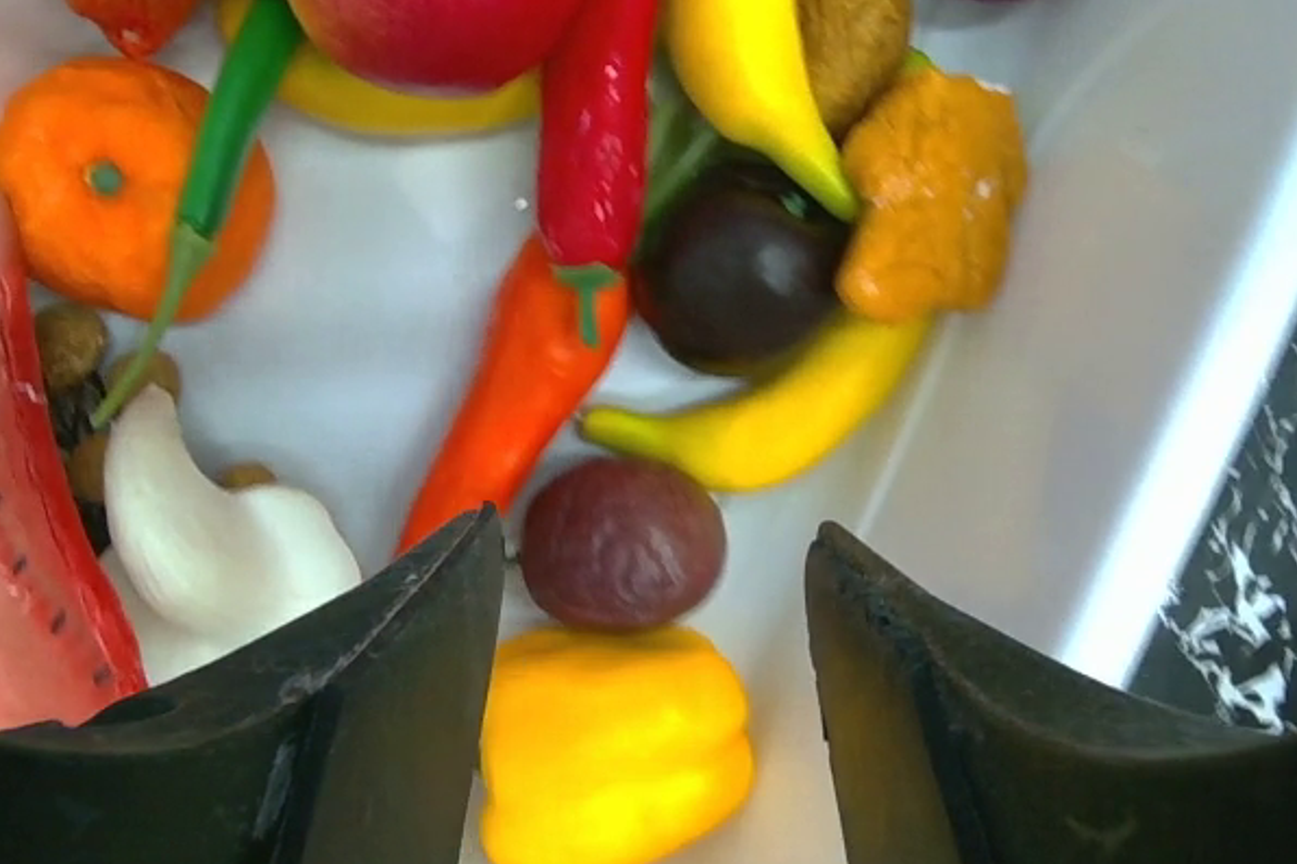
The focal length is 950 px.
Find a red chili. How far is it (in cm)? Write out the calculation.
Location: (593, 77)
Endpoints: (540, 106), (646, 119)
Apparent span = sqrt((646 - 540)**2 + (119 - 106)**2) = 107 px
True span ~ 2.8 cm
Depth = focal length * true span / apparent span = 950 * 2.8 / 107 = 24.9 cm
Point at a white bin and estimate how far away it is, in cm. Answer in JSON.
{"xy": [1200, 66], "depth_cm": 21.8}
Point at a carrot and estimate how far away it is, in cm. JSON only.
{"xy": [540, 368], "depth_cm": 27.1}
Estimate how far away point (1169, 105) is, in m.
0.225
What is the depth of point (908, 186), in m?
0.251
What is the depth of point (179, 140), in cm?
24.2
